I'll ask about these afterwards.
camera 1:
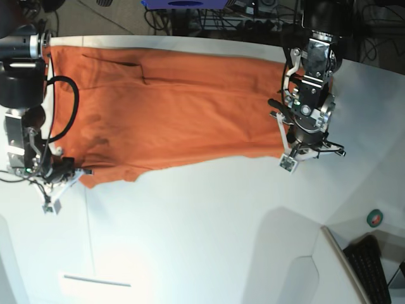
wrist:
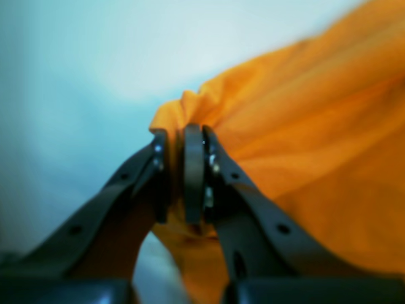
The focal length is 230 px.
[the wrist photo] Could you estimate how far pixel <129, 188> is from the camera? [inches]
3.0 in

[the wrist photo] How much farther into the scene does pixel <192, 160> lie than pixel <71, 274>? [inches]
1.9 in

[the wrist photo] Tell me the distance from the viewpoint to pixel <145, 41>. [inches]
7.2 in

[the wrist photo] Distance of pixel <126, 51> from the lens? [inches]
7.6 in

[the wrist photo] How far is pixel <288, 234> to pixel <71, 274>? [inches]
2.1 in

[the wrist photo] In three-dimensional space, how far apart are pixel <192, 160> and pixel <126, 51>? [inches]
5.8 in

